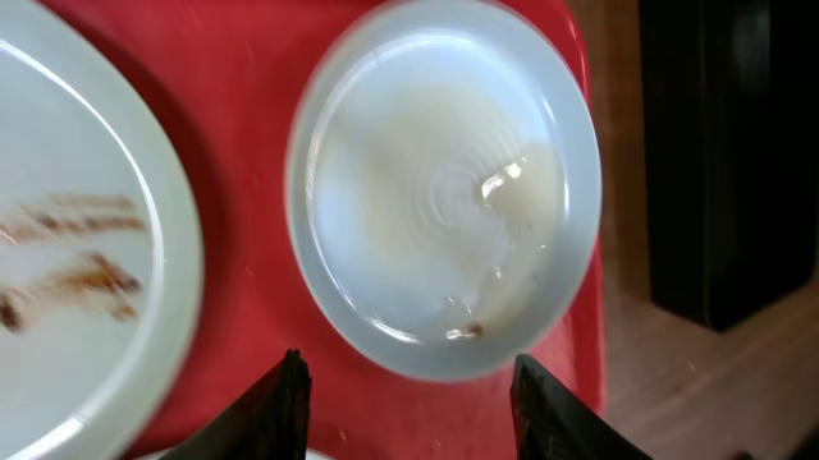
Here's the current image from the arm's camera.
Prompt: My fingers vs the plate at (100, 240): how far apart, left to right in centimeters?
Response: It's 11.2 cm left.

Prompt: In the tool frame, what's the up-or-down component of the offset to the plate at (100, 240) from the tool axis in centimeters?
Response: Just 0.3 cm up.

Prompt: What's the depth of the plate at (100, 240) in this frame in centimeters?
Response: 15.0 cm or so.

